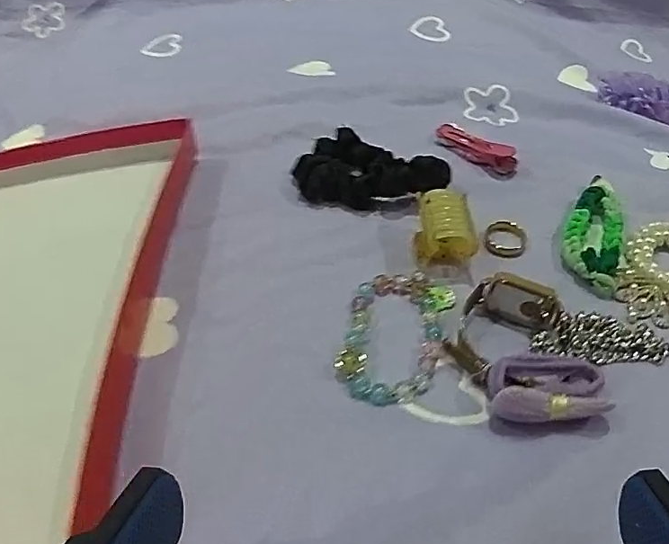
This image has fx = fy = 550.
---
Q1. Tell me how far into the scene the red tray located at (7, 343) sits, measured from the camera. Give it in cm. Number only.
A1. 24.8

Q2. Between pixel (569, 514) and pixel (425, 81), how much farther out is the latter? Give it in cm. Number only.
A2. 24.8

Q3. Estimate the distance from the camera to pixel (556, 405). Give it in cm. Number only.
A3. 19.2

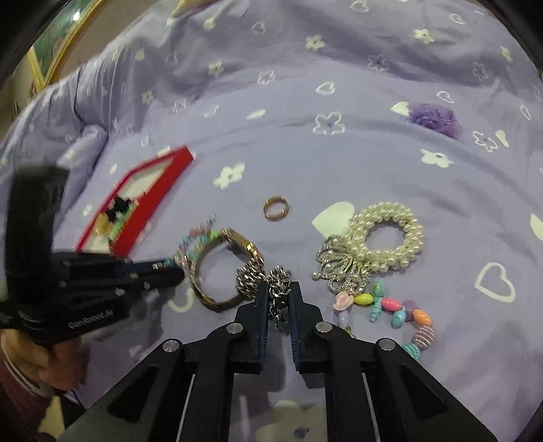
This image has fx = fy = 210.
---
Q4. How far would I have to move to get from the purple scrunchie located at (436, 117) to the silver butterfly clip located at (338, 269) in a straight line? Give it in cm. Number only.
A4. 23.1

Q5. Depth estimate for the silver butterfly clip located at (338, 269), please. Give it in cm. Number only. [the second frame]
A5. 13.4

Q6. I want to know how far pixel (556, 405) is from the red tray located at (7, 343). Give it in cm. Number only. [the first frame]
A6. 25.9

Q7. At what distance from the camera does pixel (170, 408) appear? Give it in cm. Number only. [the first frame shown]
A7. 21.4

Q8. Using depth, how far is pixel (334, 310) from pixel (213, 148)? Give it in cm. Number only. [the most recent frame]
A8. 29.3

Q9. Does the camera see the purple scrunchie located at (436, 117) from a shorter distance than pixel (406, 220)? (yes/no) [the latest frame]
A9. no

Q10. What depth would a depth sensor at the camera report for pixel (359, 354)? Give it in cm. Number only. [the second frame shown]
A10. 6.4

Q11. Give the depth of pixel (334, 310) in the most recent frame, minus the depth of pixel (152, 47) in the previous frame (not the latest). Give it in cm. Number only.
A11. -32.5

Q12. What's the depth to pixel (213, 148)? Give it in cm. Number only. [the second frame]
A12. 30.5

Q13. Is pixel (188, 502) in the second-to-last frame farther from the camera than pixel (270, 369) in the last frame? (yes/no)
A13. yes

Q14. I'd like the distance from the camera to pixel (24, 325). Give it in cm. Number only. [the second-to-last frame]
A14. 25.7

